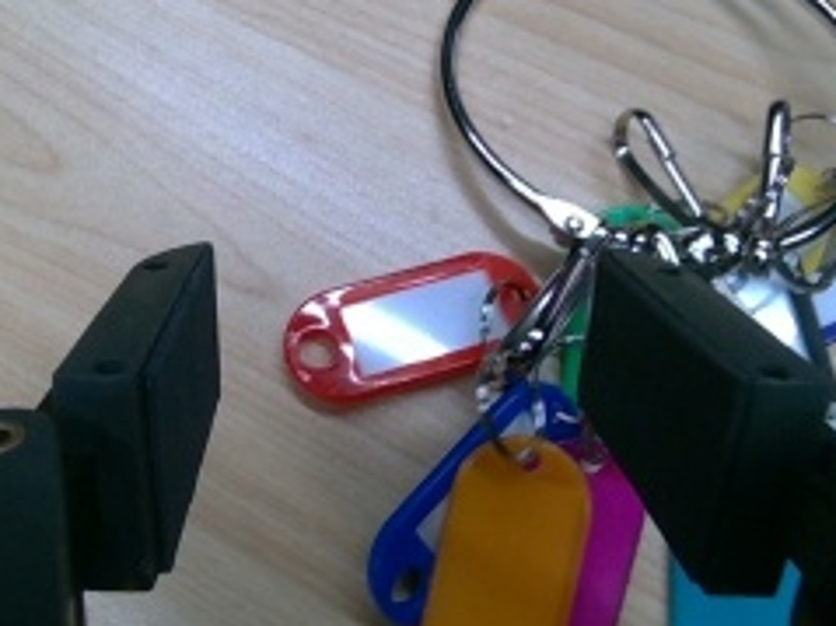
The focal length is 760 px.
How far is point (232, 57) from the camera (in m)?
0.159
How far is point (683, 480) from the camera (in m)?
0.079
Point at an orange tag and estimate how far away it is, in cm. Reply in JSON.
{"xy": [512, 547], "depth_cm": 11.7}
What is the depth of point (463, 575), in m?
0.117
